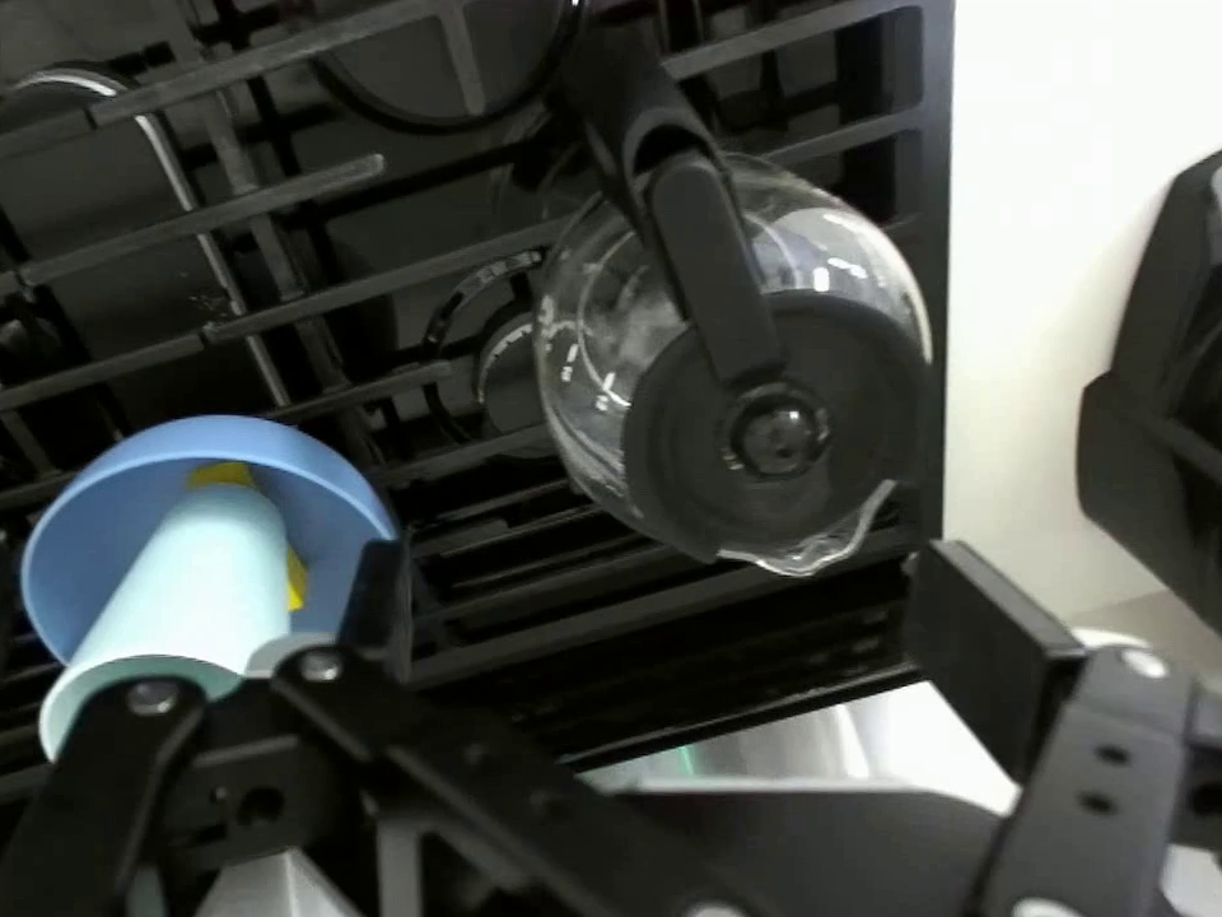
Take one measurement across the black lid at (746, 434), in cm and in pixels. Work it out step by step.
Real size ≈ 10.4 cm
Endpoints: (628, 484), (922, 361)
Apparent size = √((922 − 628)² + (484 − 361)²) = 319 px
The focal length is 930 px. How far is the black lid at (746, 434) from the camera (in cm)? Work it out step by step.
Distance = focal length × real size ÷ apparent size = 930 × 10.4 ÷ 319 = 30.3 cm
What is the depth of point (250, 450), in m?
0.390
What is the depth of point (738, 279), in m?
0.289
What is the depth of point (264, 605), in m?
0.373
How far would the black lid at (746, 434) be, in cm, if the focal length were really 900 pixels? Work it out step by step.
Distance = focal length × real size ÷ apparent size = 900 × 10.4 ÷ 319 = 29.3 cm
